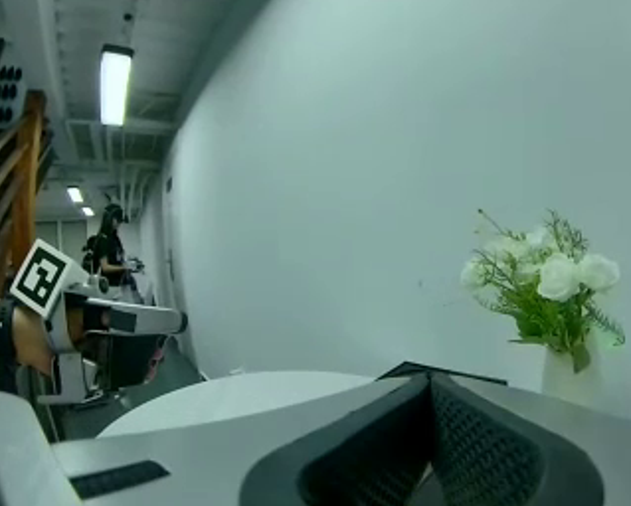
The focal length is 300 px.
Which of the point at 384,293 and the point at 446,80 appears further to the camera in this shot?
the point at 384,293

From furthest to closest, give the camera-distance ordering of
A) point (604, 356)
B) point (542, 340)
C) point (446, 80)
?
point (446, 80) > point (604, 356) > point (542, 340)

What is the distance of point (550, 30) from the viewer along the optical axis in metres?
0.291

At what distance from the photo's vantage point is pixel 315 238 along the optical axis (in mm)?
875

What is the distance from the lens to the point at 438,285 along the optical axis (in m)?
0.530

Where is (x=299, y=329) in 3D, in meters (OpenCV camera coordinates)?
(-0.058, 0.249, 1.013)

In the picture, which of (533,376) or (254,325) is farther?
(254,325)

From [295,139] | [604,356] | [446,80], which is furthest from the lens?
[295,139]

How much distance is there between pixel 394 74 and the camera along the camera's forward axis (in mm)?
576

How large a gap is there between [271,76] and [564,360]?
125.2 centimetres

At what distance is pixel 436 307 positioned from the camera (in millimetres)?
537

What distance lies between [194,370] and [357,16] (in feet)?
10.077

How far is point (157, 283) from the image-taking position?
13.255 ft

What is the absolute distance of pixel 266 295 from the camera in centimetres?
121.8

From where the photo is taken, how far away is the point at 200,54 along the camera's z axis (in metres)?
2.260

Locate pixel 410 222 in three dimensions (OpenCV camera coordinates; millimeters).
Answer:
(186, -61, 575)

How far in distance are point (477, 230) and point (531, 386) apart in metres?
0.286

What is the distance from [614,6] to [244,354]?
1.785m

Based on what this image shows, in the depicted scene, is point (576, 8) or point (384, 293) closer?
point (576, 8)

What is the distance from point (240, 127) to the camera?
4.509 feet

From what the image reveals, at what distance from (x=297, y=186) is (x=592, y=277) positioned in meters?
0.854

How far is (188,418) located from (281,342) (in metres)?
0.566

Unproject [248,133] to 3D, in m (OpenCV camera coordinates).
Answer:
(-0.307, -0.501, 1.292)
